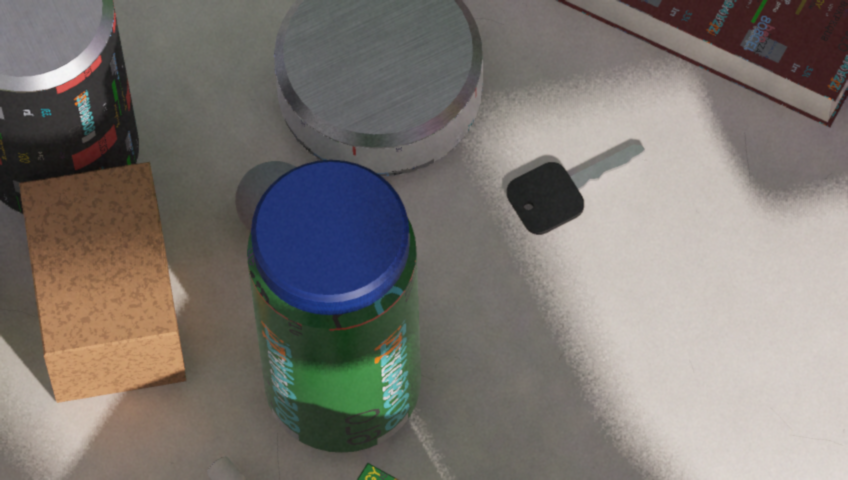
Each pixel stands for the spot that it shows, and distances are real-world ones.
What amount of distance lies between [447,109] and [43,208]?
0.17 metres

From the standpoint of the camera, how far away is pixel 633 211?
1455 millimetres

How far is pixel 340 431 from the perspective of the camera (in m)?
1.39

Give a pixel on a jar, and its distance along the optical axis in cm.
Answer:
(336, 305), 128.4 cm

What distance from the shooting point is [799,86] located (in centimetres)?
145.7

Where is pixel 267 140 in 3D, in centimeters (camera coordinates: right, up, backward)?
(-6.5, 4.1, -147.1)

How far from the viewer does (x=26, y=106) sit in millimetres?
1360

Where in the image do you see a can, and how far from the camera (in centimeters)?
(379, 79), 144.3 centimeters

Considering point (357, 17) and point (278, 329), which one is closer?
point (278, 329)

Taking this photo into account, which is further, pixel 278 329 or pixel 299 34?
pixel 299 34

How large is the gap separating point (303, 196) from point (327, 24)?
0.17 m

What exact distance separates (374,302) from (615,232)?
0.18 metres

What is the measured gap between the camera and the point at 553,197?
1455mm

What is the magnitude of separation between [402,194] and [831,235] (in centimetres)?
17.6

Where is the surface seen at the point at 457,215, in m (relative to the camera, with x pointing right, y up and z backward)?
(0.014, 0.010, -1.456)

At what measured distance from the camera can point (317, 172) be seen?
4.268 feet

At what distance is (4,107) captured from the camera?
4.475ft

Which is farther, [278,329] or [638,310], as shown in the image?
[638,310]

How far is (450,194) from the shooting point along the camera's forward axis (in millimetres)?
1460
